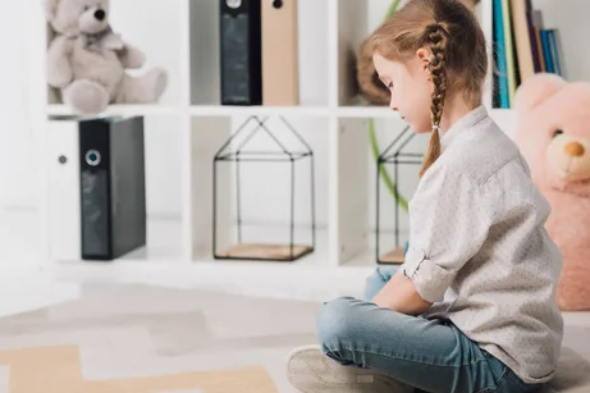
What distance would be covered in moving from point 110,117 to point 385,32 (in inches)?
47.4

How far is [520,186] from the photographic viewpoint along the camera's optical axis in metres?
1.54

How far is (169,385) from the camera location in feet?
5.54

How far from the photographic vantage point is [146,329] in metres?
2.04

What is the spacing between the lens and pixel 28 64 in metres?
3.44

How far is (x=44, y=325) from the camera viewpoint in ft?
6.76

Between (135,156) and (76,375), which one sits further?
(135,156)

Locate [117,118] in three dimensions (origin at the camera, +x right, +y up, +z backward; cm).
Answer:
(-40, 17, -265)

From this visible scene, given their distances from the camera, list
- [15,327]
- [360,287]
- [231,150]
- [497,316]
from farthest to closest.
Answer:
[231,150], [360,287], [15,327], [497,316]

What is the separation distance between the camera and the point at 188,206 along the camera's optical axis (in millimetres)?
2527

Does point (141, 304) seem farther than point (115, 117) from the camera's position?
No

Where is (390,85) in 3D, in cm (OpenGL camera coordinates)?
(13, 15, -164)

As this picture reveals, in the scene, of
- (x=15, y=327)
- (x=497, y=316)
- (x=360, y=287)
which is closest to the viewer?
(x=497, y=316)

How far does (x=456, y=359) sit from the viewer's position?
1.55 metres

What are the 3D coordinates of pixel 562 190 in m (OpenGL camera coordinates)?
(0.51, 0.01, -2.25)

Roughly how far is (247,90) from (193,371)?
0.88 meters

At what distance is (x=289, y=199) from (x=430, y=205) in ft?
5.41

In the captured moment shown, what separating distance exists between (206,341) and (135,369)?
7.8 inches

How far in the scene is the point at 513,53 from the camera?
2.46 meters

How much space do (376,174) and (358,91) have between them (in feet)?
1.16

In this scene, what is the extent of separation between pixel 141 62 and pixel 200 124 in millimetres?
217

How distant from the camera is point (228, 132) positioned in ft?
9.18

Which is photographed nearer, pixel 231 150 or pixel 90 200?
pixel 90 200
